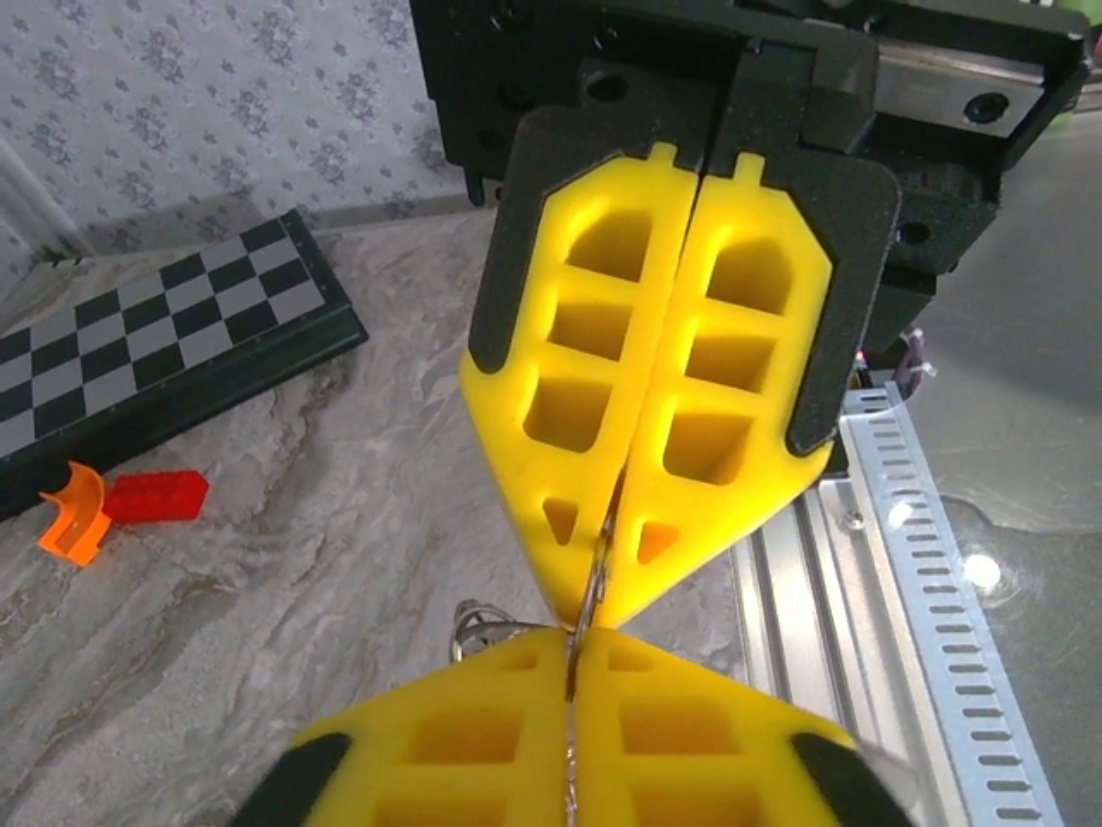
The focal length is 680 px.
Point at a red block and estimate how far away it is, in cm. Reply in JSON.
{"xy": [169, 495], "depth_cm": 48.3}
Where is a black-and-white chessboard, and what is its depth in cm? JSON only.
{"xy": [190, 340], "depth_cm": 55.5}
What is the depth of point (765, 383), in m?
0.089
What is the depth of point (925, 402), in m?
0.458
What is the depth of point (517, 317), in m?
0.092
